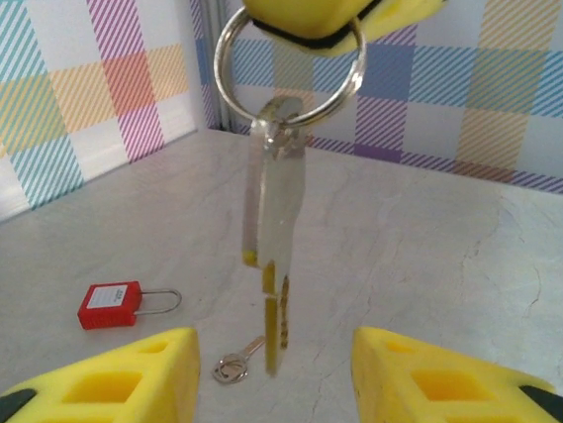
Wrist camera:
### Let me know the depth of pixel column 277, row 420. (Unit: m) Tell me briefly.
Pixel column 277, row 420 appears at a camera distance of 0.266 m.

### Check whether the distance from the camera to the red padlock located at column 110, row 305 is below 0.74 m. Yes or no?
Yes

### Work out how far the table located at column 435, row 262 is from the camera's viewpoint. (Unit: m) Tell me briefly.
Along the camera's viewing axis, the table located at column 435, row 262 is 0.404 m out.

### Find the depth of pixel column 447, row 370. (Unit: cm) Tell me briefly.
The distance between the lens and pixel column 447, row 370 is 7.2 cm.

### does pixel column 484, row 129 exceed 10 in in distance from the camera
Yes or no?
Yes

